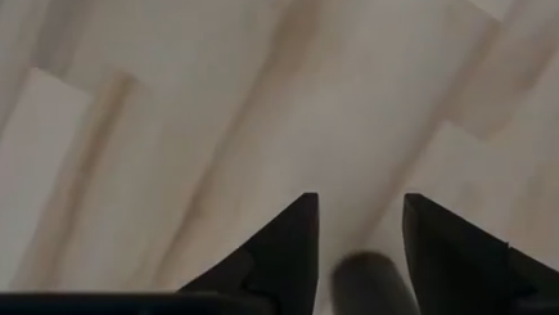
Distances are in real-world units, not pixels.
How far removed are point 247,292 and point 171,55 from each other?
25.0 centimetres

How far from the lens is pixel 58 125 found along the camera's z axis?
299 millimetres

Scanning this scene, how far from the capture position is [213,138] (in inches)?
11.94

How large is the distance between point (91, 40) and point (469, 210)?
307mm

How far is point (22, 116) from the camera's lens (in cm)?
29.7

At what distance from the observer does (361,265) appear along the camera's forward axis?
325 millimetres

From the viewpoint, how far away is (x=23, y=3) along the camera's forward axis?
0.905 feet

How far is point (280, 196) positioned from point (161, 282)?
117mm

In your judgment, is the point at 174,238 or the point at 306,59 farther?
the point at 174,238

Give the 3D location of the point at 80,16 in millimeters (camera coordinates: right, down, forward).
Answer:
(-127, -91, 278)

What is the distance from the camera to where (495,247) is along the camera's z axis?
71 mm

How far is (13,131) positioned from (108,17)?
4.05 inches

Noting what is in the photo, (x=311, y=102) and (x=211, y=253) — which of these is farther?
(x=211, y=253)

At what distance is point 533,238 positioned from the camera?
0.339m

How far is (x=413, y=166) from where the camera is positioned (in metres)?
0.312

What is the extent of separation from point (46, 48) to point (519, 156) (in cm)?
35.1

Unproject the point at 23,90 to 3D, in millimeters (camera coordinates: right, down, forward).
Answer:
(-168, -45, 292)

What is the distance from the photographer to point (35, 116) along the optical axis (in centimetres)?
29.7

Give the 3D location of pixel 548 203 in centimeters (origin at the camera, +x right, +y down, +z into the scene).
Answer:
(22.6, 3.9, 32.8)

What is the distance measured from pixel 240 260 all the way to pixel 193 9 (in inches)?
9.44

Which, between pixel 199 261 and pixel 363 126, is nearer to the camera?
pixel 363 126
